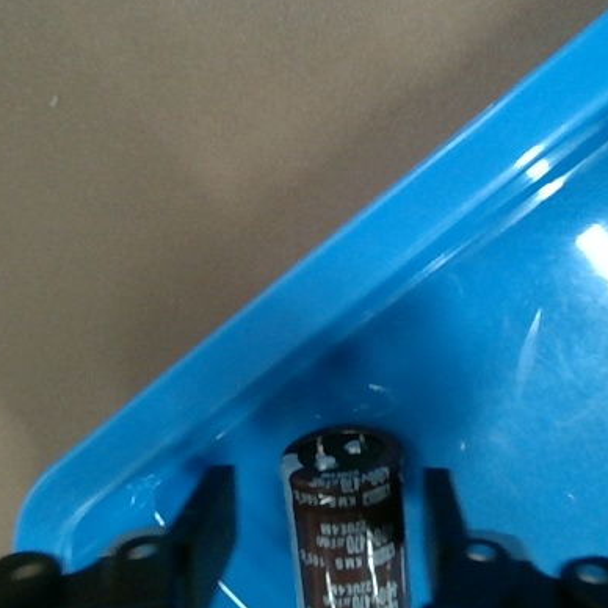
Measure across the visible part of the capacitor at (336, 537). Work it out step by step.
Actual size ≈ 2.7 cm
Edges: (292, 540), (404, 534)
Size in pixels = sqrt((404 - 292)^2 + (540 - 534)^2) = 112 px
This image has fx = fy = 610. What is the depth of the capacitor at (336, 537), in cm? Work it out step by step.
Distance from the camera = focal length * actual size / size in pixels = 610 * 2.7 / 112 = 14.7 cm
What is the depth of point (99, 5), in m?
0.144
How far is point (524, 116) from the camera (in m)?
0.111
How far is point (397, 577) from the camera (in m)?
0.148
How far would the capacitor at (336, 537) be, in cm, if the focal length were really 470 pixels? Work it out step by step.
Distance from the camera = focal length * actual size / size in pixels = 470 * 2.7 / 112 = 11.3 cm
